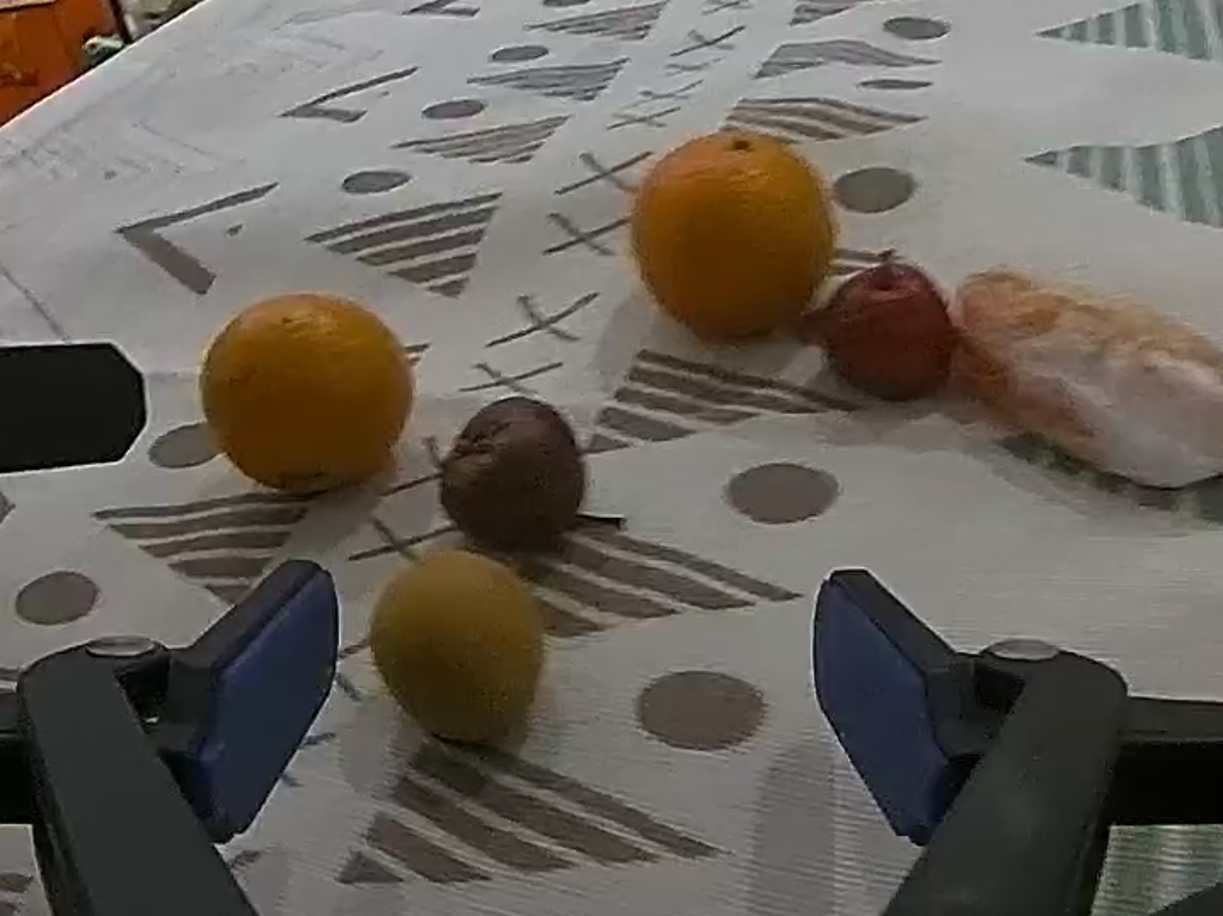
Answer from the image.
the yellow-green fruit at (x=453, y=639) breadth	0.026 meters
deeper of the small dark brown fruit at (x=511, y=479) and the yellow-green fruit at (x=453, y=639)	The small dark brown fruit
